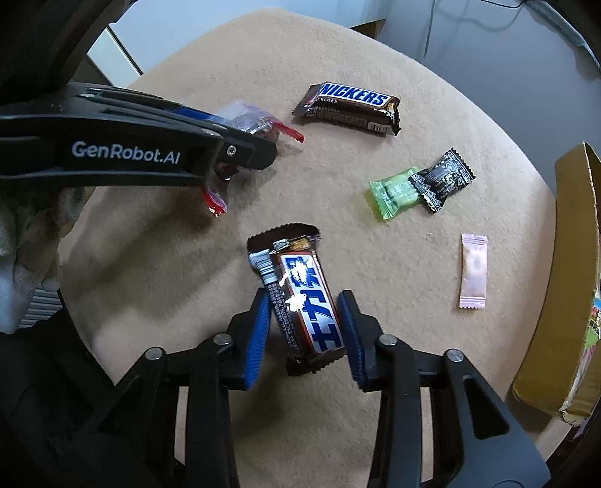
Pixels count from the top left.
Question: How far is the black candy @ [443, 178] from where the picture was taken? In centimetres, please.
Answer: 12.8 centimetres.

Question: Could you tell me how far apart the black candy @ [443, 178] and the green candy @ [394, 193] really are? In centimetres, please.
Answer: 3.9 centimetres.

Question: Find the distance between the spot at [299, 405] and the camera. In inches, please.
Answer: 4.3 inches.

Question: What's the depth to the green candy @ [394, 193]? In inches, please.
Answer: 5.1 inches.

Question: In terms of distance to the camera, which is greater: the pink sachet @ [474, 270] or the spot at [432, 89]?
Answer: The spot at [432, 89].

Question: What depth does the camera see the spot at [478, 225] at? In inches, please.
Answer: 5.0 inches.

